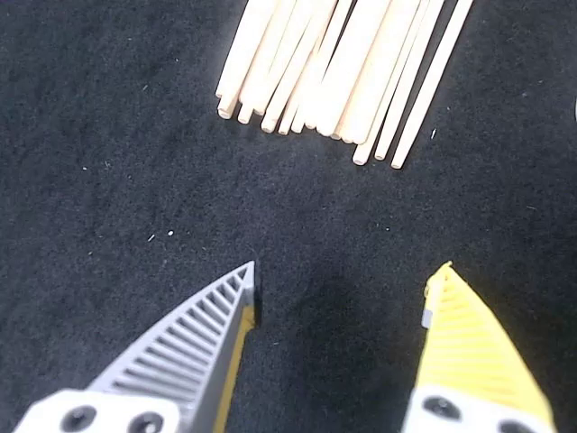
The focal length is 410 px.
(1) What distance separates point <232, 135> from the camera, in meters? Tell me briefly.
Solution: Point <232, 135> sits about 0.17 m away.
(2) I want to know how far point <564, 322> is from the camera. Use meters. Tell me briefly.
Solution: Point <564, 322> sits about 0.14 m away.
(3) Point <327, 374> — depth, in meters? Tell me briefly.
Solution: It's about 0.14 m away.
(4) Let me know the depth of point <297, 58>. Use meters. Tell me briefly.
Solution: Close to 0.17 m.
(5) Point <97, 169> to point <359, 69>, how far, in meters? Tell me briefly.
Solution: It's about 0.12 m.
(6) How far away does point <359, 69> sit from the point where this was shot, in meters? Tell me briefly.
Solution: Maybe 0.17 m.
